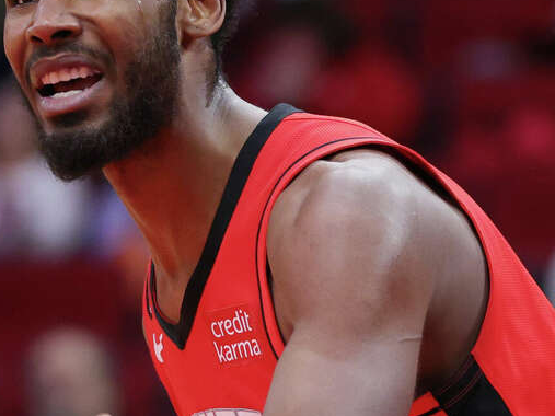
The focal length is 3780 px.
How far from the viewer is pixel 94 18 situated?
5.87 meters

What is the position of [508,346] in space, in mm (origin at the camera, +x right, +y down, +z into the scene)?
(366, 219, 5986)

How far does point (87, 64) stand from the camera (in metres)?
5.91

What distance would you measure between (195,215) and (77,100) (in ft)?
1.40

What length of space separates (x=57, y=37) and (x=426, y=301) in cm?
81

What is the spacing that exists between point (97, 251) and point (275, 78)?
1491mm

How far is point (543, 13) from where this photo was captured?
19.7 meters

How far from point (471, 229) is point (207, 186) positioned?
53 centimetres

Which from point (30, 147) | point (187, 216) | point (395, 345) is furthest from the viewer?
point (30, 147)

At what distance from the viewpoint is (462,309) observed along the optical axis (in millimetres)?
5819

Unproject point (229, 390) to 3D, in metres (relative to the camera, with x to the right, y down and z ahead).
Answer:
(-0.08, 0.30, 6.20)

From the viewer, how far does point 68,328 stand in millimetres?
16825

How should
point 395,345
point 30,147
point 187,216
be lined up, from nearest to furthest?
point 395,345
point 187,216
point 30,147

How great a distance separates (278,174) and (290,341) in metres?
0.64

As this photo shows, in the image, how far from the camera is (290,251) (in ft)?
18.4

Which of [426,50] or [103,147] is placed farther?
[426,50]

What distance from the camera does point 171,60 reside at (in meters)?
6.09

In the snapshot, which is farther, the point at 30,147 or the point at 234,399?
the point at 30,147

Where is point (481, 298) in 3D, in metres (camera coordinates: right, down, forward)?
(0.32, 0.14, 5.91)

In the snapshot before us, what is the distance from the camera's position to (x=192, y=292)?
6.22m

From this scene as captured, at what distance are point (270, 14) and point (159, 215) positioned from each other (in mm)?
13727

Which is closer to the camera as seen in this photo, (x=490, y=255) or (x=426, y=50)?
(x=490, y=255)

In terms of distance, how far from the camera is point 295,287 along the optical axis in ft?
18.1
